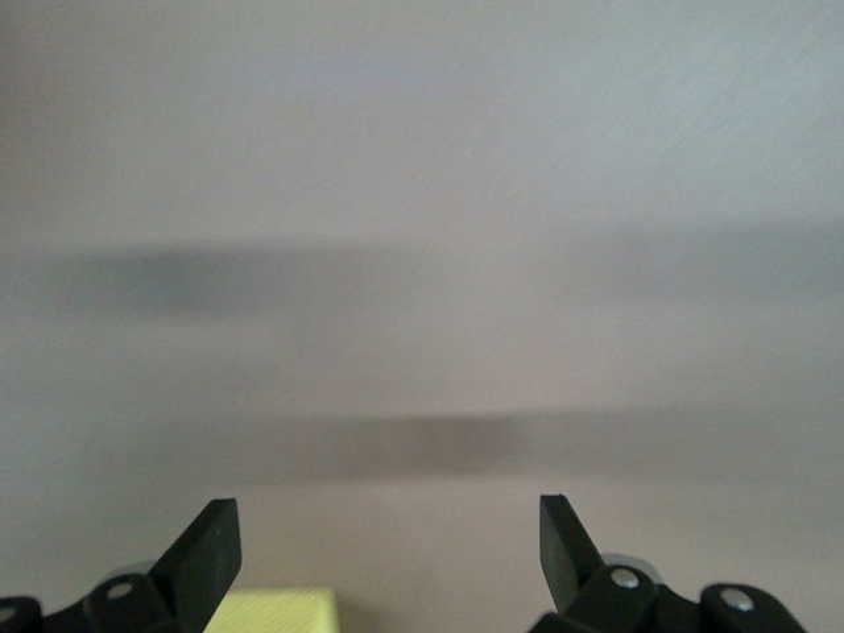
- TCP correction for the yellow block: 79 millimeters left / 102 millimeters down
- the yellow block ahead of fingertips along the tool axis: 88 millimeters
